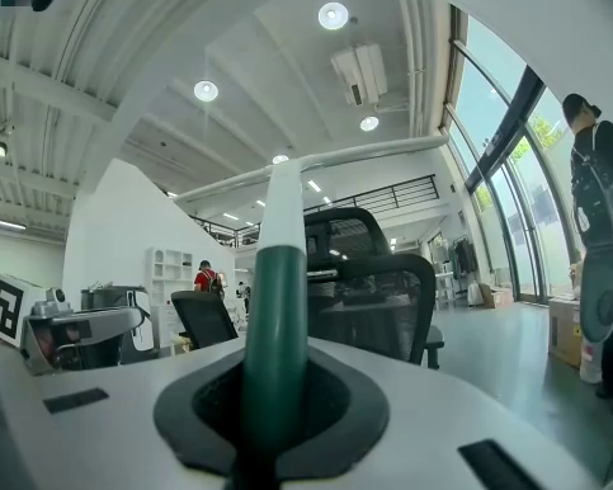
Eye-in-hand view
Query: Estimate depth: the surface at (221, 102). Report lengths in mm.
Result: About 3529 millimetres.
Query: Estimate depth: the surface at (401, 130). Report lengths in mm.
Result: About 4760 millimetres.
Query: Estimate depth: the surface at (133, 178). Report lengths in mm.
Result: About 2752 millimetres.
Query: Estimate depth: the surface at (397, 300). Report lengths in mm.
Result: About 442 millimetres.
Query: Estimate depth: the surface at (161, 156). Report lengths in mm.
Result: About 4466 millimetres.
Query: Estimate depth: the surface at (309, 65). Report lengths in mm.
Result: About 3059 millimetres.
